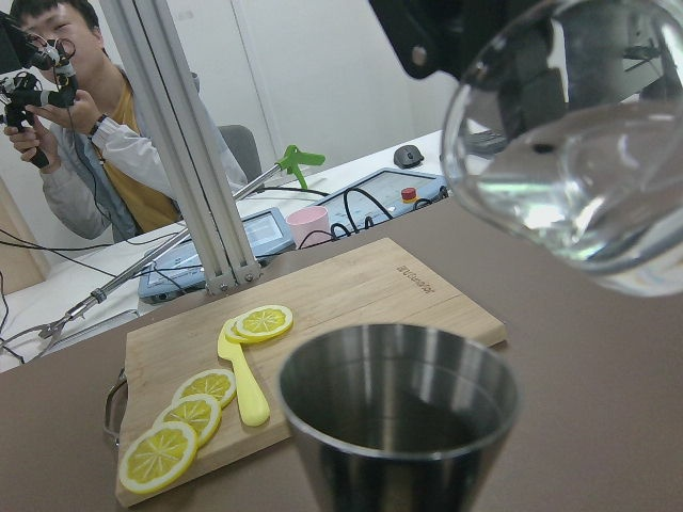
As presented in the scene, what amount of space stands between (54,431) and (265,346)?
0.684 feet

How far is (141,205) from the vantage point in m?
1.288

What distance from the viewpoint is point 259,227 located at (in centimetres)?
102.0

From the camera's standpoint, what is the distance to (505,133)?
0.107 m

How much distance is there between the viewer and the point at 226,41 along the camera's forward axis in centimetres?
232.8

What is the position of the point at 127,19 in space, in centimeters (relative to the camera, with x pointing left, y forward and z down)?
(21.2, 48.8, -23.6)

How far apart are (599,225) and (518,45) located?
42 mm

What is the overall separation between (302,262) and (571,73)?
55.3 centimetres

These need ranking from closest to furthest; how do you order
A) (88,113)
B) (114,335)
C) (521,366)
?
(521,366)
(114,335)
(88,113)

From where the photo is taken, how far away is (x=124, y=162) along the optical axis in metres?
1.110

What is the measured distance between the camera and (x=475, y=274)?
1.757 feet

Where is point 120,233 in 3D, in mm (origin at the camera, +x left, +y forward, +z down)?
(590, 1320, -69)

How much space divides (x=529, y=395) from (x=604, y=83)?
317mm

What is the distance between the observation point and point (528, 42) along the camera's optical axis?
103mm

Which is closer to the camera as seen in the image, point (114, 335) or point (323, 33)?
point (114, 335)

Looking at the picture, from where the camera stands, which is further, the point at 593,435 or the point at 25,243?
the point at 25,243

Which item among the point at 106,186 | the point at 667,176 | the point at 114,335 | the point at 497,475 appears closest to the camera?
the point at 667,176

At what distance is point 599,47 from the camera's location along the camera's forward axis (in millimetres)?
96

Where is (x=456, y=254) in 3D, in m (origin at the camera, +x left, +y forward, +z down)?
(-0.134, 0.583, -0.005)

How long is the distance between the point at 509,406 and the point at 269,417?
22.3 cm

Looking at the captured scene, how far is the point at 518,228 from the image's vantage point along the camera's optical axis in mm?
103

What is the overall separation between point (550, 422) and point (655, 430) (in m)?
0.063

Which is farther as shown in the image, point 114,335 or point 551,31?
point 114,335
